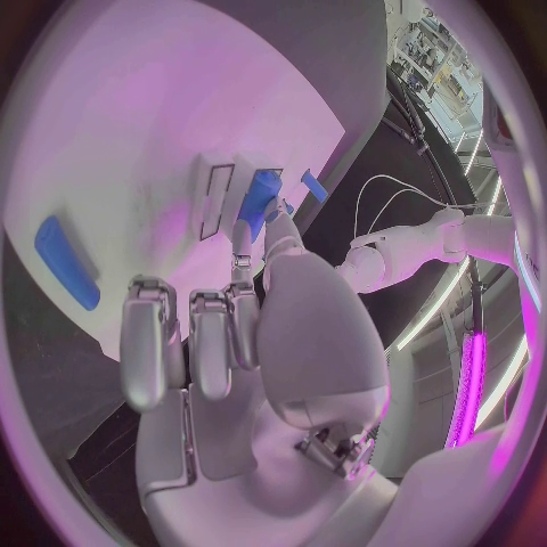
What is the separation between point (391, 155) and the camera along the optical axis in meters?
0.445

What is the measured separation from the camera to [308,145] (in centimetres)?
16.5

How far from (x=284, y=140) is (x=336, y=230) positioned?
0.679 meters

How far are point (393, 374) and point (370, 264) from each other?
2.154 m

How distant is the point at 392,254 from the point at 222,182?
0.364m

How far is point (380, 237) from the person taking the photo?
29.9 cm

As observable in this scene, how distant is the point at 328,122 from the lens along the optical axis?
160mm

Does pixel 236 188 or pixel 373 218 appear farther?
pixel 373 218

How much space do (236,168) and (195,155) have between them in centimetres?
3.3

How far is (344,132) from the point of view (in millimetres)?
227

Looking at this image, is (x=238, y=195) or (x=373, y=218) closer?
(x=238, y=195)

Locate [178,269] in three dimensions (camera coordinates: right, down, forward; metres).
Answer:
(-0.088, -0.003, 0.137)

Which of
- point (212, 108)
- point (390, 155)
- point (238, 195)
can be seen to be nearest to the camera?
point (212, 108)

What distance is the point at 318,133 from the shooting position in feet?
0.537

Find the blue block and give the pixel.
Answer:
(259, 202)

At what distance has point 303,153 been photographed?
6.78 inches

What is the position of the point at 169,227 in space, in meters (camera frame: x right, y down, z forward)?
(-0.070, -0.026, 0.095)

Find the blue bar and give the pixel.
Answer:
(64, 262)

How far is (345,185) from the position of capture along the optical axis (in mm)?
603
